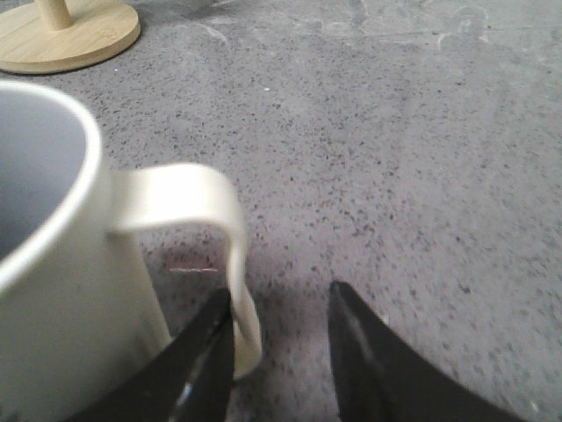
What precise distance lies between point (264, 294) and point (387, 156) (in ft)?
0.34

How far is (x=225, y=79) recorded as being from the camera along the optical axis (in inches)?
11.66

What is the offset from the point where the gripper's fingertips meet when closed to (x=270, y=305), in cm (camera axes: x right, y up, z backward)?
(-0.6, -0.6, -4.2)

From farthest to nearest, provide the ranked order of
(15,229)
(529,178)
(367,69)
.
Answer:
(367,69), (529,178), (15,229)

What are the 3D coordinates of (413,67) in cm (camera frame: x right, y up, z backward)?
(8.7, 9.2, -29.5)

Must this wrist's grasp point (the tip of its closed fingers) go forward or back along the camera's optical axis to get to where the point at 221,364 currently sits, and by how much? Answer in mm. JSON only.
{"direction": "back", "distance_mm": 32}

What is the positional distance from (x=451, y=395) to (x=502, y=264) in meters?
0.12

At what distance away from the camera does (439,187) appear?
0.662 ft

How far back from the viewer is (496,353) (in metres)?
0.14

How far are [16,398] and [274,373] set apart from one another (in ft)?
0.26

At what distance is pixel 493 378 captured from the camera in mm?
134

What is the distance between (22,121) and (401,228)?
0.14m

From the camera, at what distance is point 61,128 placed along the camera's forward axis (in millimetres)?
97

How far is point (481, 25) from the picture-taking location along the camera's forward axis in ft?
1.11

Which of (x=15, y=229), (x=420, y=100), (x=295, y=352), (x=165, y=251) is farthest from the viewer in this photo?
(x=420, y=100)

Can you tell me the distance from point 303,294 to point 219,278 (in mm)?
34

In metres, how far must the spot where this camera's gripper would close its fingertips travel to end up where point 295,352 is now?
0.03

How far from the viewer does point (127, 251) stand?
9.6cm

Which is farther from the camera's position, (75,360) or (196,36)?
(196,36)

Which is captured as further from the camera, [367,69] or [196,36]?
[196,36]

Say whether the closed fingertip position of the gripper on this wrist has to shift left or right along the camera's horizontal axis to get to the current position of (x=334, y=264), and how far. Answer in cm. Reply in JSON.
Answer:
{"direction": "right", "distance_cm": 1.9}

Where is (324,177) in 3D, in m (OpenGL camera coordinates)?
(0.020, 0.012, -0.212)

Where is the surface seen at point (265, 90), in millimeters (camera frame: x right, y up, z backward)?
(-12, 73, -281)

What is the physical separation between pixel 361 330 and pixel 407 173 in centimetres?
13.6

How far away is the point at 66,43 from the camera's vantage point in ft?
1.05

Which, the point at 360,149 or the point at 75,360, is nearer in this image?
the point at 75,360

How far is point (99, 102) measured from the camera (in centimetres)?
28.1
